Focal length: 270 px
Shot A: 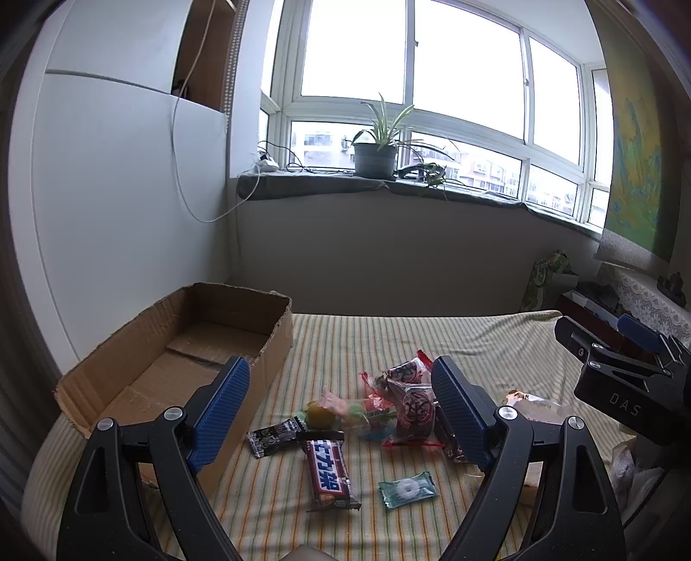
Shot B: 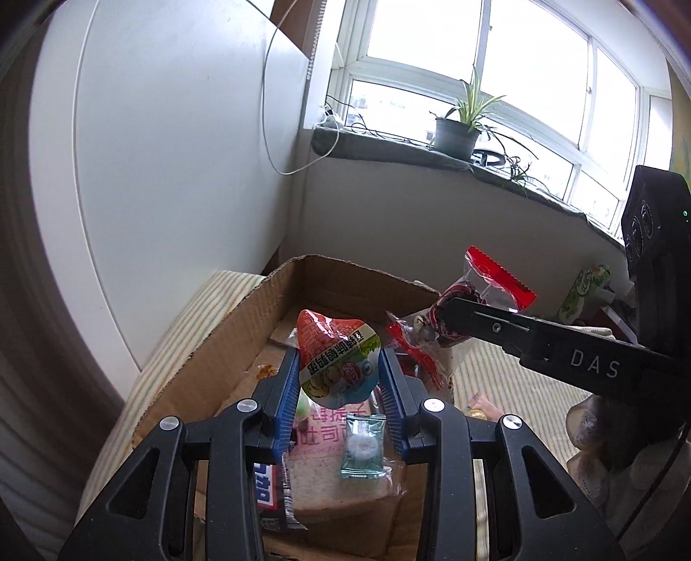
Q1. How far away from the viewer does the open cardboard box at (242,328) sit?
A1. 8.3 inches

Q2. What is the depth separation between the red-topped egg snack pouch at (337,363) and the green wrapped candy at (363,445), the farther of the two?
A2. 1.1 inches

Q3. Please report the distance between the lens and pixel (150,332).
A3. 8.5 inches

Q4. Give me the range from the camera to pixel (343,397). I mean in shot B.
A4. 4.4 inches

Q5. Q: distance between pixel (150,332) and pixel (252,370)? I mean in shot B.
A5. 4.6 inches

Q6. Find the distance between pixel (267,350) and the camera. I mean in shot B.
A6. 9.8 inches

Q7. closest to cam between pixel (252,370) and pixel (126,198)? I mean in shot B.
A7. Pixel (126,198)

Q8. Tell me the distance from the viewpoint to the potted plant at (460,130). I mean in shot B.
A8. 24.4 inches

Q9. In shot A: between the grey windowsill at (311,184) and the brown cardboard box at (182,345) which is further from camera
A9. The grey windowsill

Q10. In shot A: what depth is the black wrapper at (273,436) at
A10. 8.0 inches

